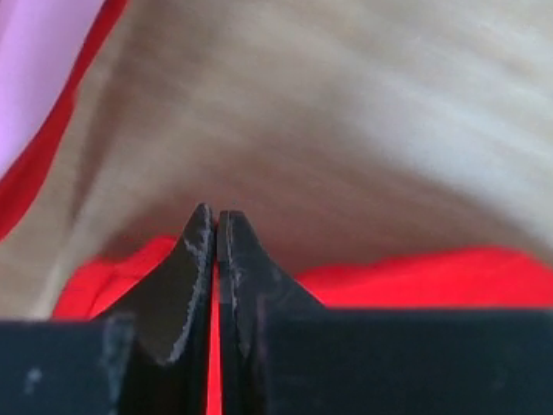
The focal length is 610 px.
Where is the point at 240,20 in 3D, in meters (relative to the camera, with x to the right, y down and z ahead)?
(-0.013, -0.066, 0.211)

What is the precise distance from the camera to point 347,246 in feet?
0.802

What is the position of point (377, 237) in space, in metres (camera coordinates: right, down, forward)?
(0.039, 0.011, 0.243)

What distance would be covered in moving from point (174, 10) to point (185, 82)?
26 millimetres

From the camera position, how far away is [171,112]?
222mm

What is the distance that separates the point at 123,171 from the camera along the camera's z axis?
23.0 centimetres

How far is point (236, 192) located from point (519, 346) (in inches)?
7.94

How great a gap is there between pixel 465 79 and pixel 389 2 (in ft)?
0.131

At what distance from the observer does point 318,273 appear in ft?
0.810

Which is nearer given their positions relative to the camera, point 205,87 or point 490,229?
point 205,87

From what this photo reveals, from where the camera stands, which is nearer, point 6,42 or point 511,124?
point 6,42

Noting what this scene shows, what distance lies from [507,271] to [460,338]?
0.746 feet

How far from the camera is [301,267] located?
24.7 centimetres

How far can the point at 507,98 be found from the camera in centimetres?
22.5

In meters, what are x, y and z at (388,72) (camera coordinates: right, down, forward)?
(0.040, -0.049, 0.219)

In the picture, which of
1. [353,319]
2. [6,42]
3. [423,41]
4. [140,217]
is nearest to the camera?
[353,319]

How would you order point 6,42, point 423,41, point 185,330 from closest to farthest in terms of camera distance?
1. point 185,330
2. point 6,42
3. point 423,41

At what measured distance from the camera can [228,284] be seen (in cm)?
9.7

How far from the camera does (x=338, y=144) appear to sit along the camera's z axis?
229 mm

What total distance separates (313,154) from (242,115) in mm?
31

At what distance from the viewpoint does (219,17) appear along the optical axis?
0.210m

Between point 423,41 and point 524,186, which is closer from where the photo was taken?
point 423,41

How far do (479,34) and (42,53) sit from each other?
160 mm
